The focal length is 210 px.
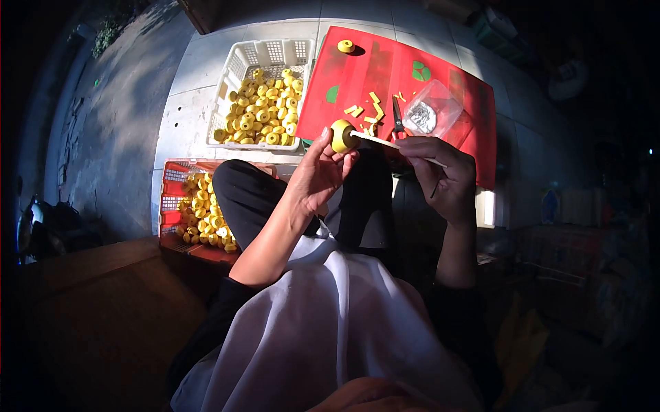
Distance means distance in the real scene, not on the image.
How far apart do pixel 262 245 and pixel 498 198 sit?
37.81 inches

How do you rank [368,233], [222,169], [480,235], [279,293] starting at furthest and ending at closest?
[480,235] → [222,169] → [368,233] → [279,293]

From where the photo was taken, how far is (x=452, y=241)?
11.04 inches

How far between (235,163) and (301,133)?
0.19 metres

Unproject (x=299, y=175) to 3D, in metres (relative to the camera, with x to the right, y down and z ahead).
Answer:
(-0.056, -0.045, 0.289)

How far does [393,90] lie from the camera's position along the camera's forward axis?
49.9 cm

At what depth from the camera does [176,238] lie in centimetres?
67.8

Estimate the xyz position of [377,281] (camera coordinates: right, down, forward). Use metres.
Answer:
(0.057, 0.110, 0.302)

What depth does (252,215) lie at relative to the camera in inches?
18.06

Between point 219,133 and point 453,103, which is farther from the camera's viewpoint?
point 219,133

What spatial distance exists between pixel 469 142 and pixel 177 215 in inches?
42.94

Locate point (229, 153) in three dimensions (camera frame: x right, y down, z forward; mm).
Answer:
(-458, -224, 773)

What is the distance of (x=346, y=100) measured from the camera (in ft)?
1.62

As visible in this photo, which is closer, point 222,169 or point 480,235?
point 222,169

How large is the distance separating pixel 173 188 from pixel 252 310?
71.5 cm

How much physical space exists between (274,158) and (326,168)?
1.720 feet

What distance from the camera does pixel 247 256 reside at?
32.7 centimetres

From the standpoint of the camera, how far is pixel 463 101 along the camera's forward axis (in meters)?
0.52

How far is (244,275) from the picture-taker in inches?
12.49

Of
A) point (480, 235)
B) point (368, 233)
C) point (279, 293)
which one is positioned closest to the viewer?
point (279, 293)

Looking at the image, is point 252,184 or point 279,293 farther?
point 252,184

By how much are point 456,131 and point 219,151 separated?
885mm

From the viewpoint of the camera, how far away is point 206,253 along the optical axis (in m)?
0.63
